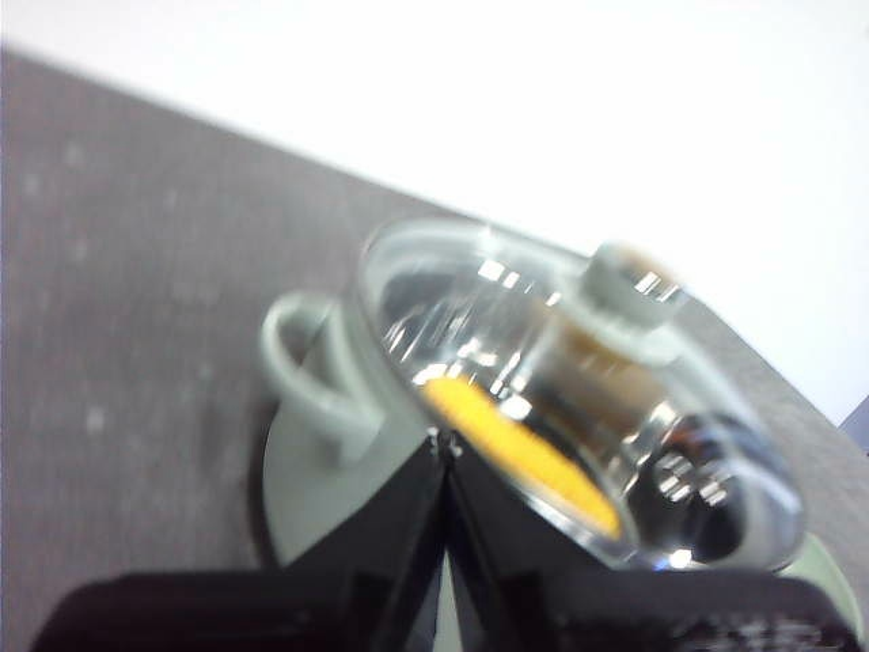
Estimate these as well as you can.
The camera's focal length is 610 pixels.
Camera's view: is rightward or leftward the way to push the steamer at pixel (x=319, y=394) so it ends up touching the yellow corn at pixel (x=523, y=455)?
Answer: Rightward
When pixel columns are numbered from the right, which object has the smaller column index, the yellow corn at pixel (x=523, y=455) or the steamer at pixel (x=319, y=394)?
Answer: The yellow corn
